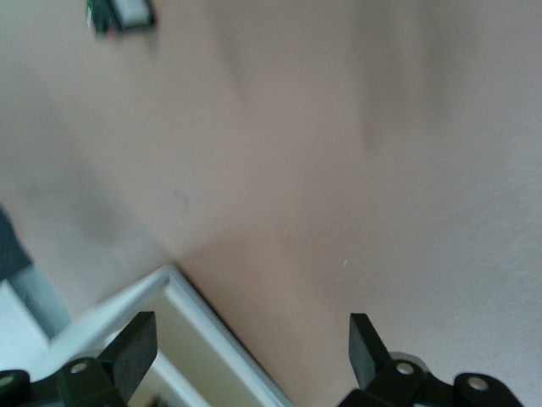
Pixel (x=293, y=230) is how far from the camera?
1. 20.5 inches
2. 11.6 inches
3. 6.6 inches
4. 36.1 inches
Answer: 2. 11.6 inches
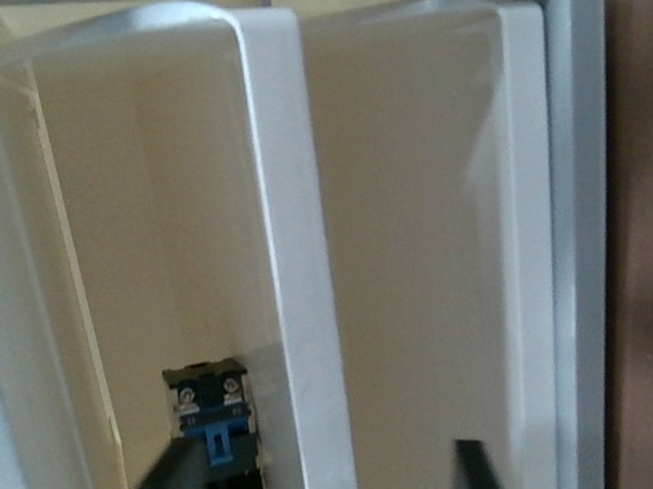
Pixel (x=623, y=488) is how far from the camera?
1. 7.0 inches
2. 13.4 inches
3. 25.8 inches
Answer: 1. 7.0 inches
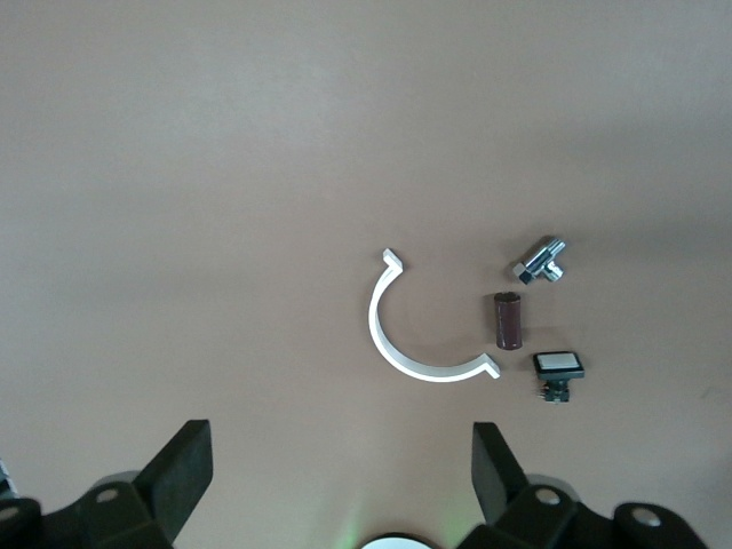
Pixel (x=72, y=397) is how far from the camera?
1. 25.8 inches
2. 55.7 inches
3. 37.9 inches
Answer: 1. 25.8 inches
